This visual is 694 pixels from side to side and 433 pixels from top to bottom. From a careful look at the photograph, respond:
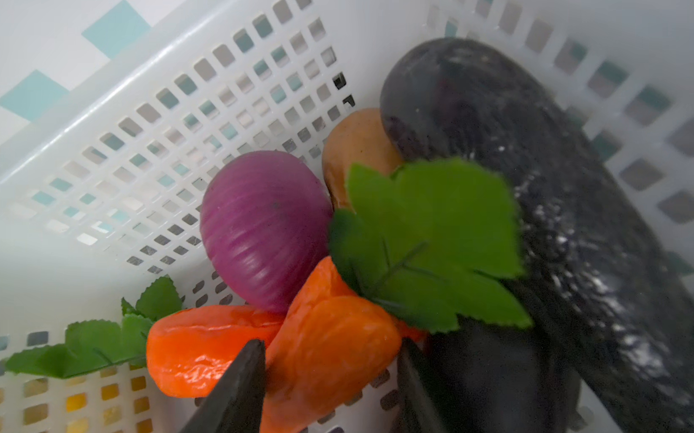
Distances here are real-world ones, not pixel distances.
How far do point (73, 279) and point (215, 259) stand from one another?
9.7cm

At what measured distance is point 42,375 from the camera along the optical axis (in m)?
0.124

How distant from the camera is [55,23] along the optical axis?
0.130 m

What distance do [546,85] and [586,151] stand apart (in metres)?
0.026

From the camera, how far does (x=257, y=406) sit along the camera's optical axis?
3.48 inches

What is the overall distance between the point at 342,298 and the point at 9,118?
0.216 metres

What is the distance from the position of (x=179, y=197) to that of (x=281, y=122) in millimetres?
70

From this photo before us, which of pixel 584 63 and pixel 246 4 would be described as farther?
pixel 246 4

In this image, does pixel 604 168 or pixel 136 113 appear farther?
pixel 136 113

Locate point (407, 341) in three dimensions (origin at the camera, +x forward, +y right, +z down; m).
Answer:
(0.092, 0.019, 0.036)

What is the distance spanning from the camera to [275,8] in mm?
115

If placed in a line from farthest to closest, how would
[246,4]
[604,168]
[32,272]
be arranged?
1. [32,272]
2. [246,4]
3. [604,168]

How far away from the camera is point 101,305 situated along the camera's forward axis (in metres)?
0.157

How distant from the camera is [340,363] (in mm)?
87

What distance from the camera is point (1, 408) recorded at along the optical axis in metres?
0.112

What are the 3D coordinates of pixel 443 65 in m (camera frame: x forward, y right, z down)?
(0.086, 0.029, -0.044)

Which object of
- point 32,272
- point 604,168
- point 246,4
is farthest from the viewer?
point 32,272

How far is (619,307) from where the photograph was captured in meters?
0.066

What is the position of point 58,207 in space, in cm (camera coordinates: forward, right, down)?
(12.8, -13.8, -0.4)

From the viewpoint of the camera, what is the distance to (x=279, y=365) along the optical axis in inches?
3.62

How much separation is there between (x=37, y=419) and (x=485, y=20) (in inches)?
9.07

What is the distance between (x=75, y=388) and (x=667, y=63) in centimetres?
23.7
